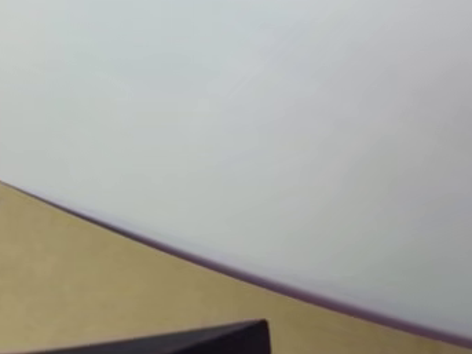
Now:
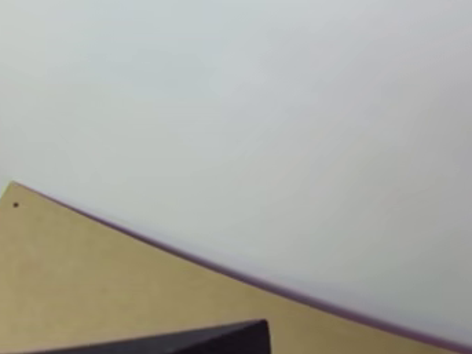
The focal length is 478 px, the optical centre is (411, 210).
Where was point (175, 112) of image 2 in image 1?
[153, 101]
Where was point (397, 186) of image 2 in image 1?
[388, 175]
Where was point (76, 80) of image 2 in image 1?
[51, 71]
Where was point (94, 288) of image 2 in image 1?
[77, 286]
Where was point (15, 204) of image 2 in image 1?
out of view
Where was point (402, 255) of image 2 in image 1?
[396, 247]
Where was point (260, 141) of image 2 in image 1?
[243, 129]
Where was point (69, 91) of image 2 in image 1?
[45, 83]
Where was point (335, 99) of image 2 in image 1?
[320, 84]
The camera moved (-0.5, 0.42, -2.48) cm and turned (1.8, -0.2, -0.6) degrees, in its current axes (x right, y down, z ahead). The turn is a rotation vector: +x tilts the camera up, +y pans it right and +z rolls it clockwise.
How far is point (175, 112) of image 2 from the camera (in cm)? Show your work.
In image 1: (153, 101)
Lens distortion: too large to triangulate
Depth ≈ 37.3 cm
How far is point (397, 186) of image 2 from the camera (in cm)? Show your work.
In image 1: (388, 175)
Lens distortion: small
Corrected for the turn = (388, 175) rotated by (-1.8, 0.2, 0.6) degrees = (390, 190)
Disparity in x = 390 - 397 = -7 px, too small to triangulate
Depth ≈ 45.5 cm
